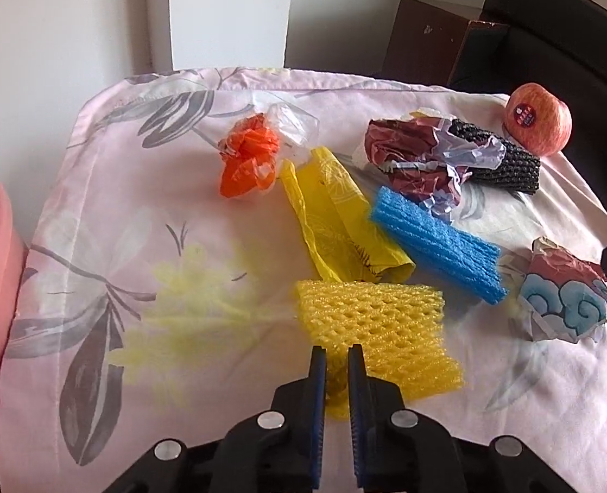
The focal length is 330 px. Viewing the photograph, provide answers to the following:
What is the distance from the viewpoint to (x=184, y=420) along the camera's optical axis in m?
0.124

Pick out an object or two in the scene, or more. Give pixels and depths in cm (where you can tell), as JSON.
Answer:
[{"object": "blue foam net", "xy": [436, 243]}, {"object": "yellow foam net", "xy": [379, 327]}, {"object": "black chair", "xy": [580, 45], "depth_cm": 63.9}, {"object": "orange bag", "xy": [248, 159], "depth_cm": 19.1}, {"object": "pink floral tablecloth", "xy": [134, 240], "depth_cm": 18.1}, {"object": "maroon foil wrapper", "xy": [417, 156], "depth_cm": 20.4}]

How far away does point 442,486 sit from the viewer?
0.049 meters

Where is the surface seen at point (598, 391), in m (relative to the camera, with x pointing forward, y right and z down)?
(0.132, 0.182, 0.087)

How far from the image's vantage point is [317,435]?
0.238 feet

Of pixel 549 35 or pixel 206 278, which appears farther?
pixel 549 35

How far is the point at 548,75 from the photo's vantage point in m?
0.744

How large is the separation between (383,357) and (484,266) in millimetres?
91

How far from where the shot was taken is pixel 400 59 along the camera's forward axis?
0.707 m

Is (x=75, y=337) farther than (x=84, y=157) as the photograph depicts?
No

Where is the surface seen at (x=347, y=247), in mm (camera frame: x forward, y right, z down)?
(181, 24, 0)

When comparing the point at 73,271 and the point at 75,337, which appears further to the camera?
the point at 73,271

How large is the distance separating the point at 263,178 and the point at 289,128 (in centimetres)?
4.0

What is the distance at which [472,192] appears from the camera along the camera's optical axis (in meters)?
0.238

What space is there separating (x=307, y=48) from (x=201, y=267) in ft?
3.541

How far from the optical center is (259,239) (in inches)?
7.43

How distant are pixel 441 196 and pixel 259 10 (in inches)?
22.59

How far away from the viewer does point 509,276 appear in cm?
18.7
